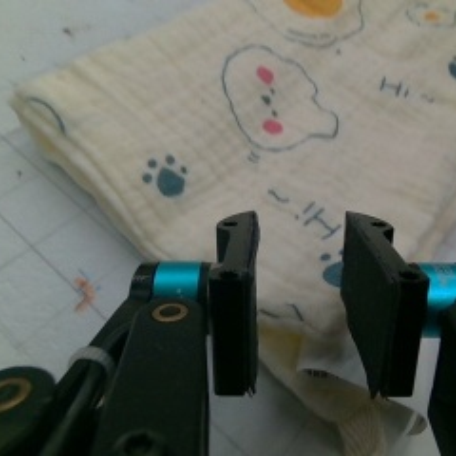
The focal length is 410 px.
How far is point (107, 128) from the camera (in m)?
0.138
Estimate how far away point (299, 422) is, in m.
0.110
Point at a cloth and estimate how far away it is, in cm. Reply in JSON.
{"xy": [295, 109], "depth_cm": 17.4}
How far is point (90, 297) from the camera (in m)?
0.122
